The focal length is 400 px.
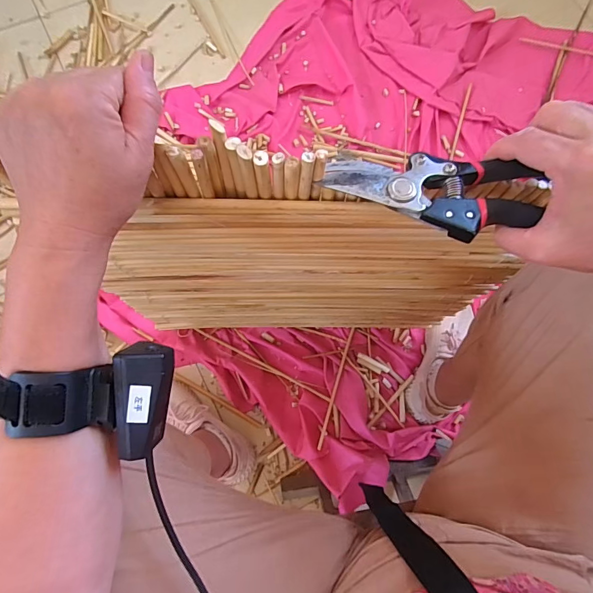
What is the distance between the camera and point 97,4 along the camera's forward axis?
0.913 m

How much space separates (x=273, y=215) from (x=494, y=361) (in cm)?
28.4

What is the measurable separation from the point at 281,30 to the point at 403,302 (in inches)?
28.59

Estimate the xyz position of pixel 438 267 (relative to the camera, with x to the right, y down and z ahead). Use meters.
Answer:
(0.159, -0.032, 0.443)

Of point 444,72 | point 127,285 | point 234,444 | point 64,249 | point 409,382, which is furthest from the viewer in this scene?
point 444,72

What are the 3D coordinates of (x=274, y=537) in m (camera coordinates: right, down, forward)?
(-0.020, 0.224, 0.367)

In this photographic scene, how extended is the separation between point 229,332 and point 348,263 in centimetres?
38.1

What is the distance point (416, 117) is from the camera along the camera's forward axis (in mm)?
864

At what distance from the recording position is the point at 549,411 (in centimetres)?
35.7

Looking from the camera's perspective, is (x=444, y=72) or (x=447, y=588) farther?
(x=444, y=72)

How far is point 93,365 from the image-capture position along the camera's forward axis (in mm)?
245

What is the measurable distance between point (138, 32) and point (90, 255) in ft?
3.025

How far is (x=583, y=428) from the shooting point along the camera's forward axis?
1.123 ft

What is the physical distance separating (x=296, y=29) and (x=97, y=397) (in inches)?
37.51

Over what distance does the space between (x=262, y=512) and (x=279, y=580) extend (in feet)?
0.193

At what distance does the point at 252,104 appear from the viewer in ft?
2.795

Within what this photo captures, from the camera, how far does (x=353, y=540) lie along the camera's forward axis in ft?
1.365

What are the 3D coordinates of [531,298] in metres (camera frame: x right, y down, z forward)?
(0.229, 0.002, 0.386)

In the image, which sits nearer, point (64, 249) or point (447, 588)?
point (64, 249)

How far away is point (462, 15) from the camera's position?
2.997 feet

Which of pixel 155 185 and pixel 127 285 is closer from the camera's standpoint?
pixel 155 185

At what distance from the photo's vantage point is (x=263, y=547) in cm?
35.4

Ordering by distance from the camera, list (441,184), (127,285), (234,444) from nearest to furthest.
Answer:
(441,184) → (127,285) → (234,444)
